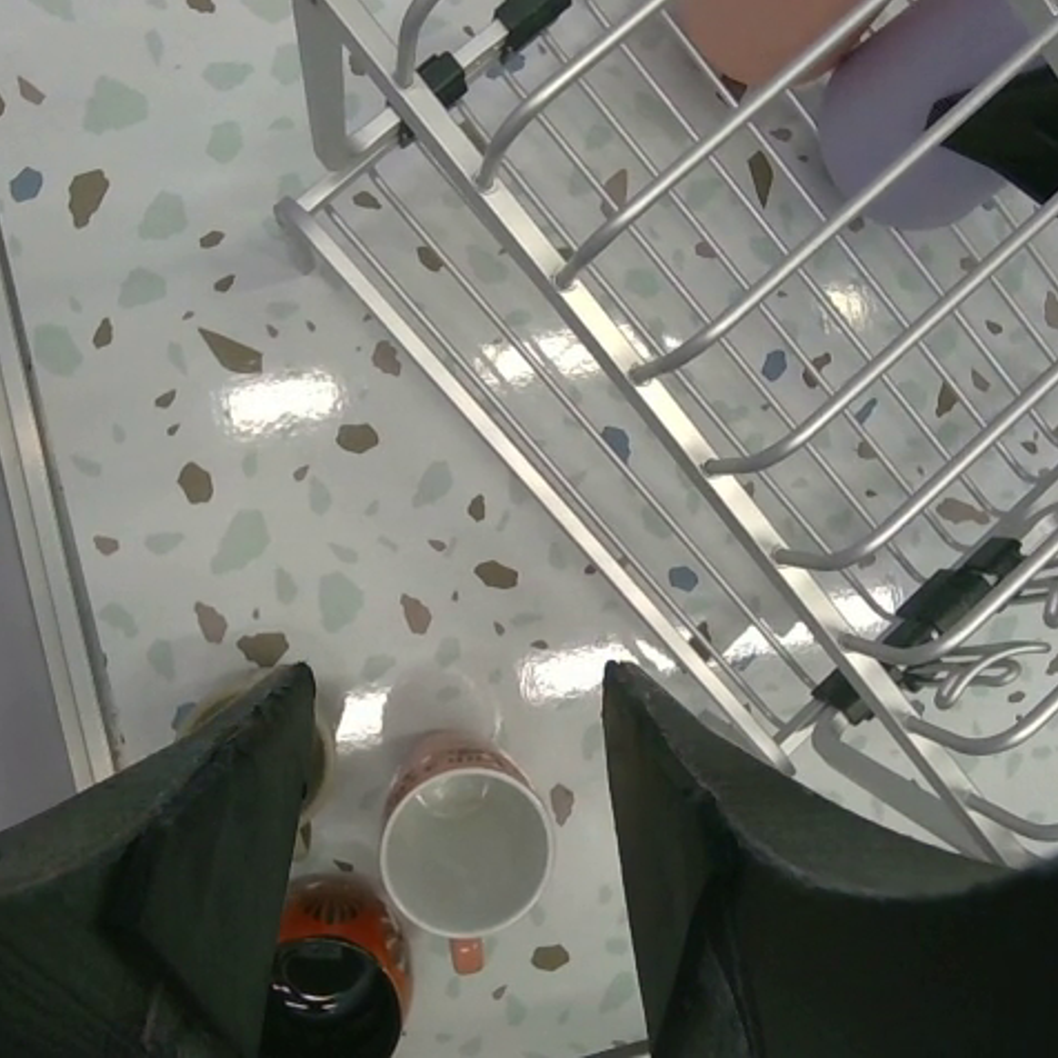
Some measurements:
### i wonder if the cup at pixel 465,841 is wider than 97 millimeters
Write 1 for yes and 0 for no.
0

